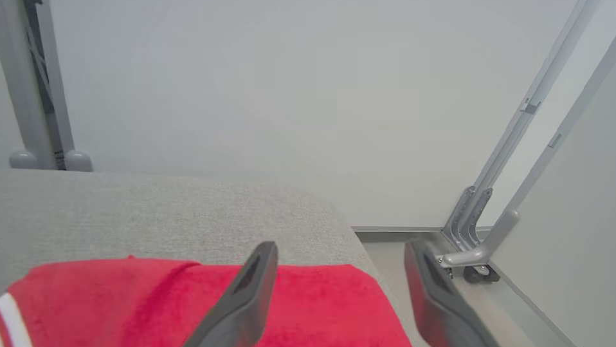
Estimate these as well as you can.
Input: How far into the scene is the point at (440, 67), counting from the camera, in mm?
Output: 681 millimetres
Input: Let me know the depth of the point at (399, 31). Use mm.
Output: 628 millimetres
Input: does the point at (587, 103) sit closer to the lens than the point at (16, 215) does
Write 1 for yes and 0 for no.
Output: 0
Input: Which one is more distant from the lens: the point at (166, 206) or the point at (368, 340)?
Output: the point at (166, 206)
